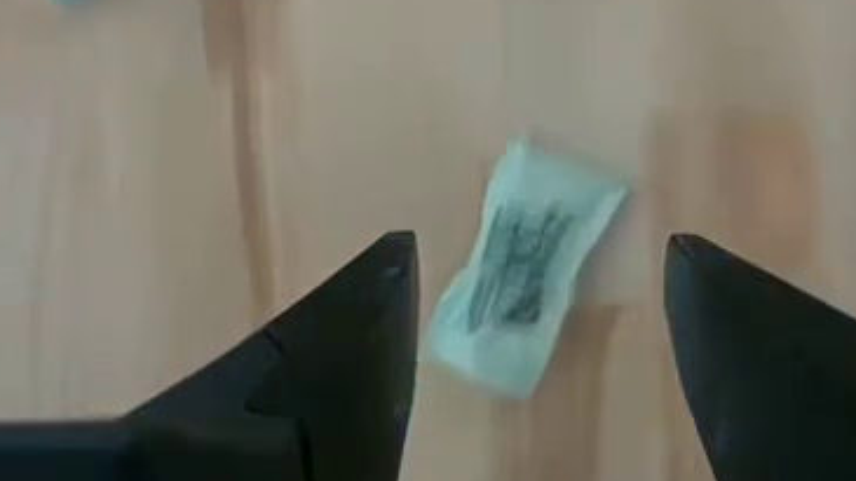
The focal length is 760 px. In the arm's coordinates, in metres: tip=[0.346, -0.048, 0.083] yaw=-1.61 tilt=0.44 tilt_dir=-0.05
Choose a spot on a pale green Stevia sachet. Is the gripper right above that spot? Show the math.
Pale green Stevia sachet: pixel (554, 200)
Going straight down, the gripper lands at: (515, 238)
Gap right in the image ~ 0.010 m
Gap up in the image ~ 0.009 m
Image right, in the arm's axes = (cos(yaw), sin(yaw)) = (cos(-1.61), sin(-1.61)) = (-0.039, -0.999)
Image up, in the arm's axes = (-sin(yaw), cos(yaw)) = (0.999, -0.039)
Move = gap right * image right + gap up * image up = 0.010 * (-0.039, -0.999) + 0.009 * (0.999, -0.039) = (0.009, -0.010) m
Goal = tip + move = (0.346, -0.048) + (0.009, -0.010) = (0.355, -0.058) m
Distance to move = sqrt(0.009**2 + (-0.010)**2) = 0.013 m
Lined up (within 0.02 m)? 0.013 < 0.02, so yes
